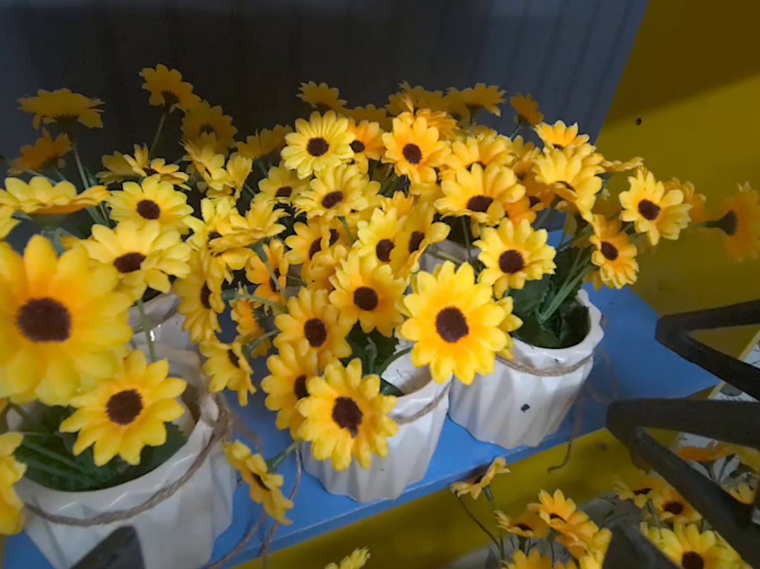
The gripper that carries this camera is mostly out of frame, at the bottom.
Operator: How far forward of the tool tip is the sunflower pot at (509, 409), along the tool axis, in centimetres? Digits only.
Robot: 15.6
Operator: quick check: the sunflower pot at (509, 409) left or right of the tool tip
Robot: right
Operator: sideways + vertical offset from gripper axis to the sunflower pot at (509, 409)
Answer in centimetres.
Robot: right: 8.2 / down: 10.2
